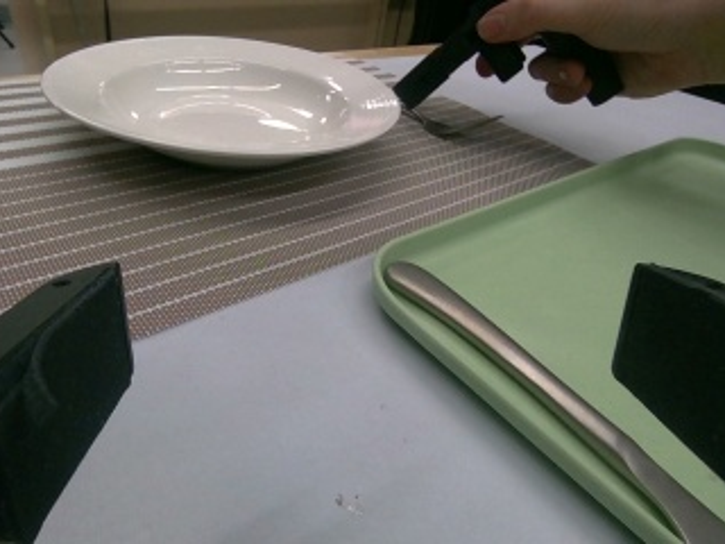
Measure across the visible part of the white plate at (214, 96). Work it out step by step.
True span ≈ 19.9 cm
Opposite edges: (48, 102), (397, 102)
Span in pixels = 397 - 48 = 349 px
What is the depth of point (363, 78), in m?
0.348
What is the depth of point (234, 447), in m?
0.149
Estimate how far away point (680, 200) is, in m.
0.324
